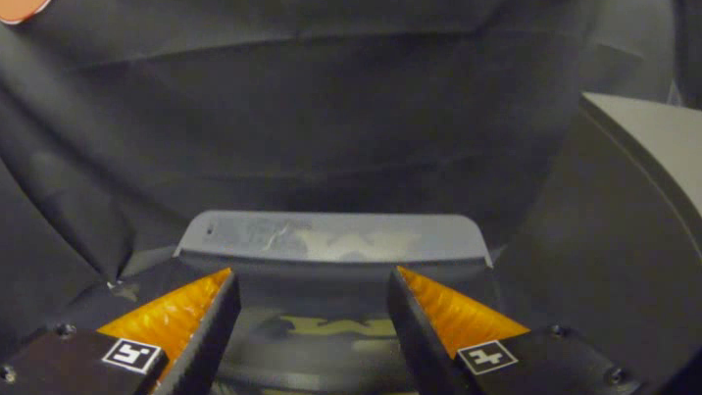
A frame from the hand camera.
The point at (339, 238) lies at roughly 14 in from the camera.
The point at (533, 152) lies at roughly 28 in from the camera.
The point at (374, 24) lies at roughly 17 in from the camera.
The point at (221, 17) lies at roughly 15 in from the camera.
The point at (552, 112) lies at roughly 25 in from the camera.
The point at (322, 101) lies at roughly 22 in from the camera.
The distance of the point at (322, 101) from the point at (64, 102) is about 23 in.
